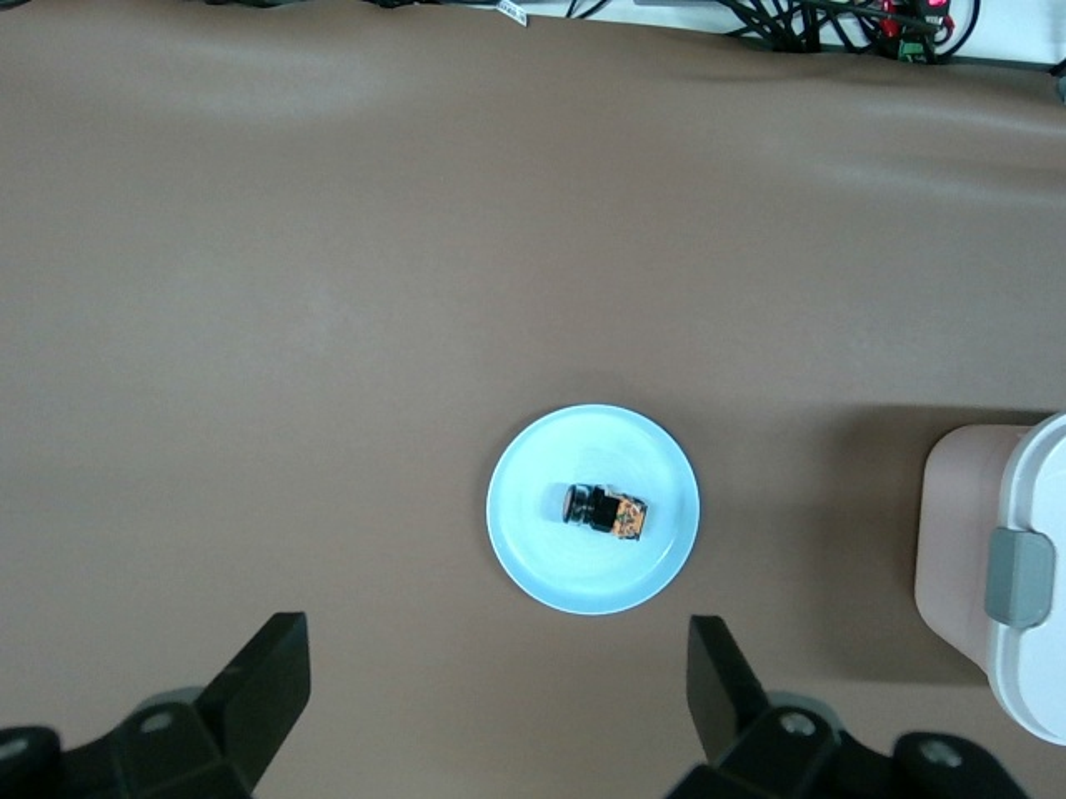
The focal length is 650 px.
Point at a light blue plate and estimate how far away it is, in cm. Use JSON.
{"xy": [578, 570], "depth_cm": 58.1}
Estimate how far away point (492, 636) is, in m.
0.586
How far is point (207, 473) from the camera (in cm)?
57.3
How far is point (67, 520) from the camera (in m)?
0.572
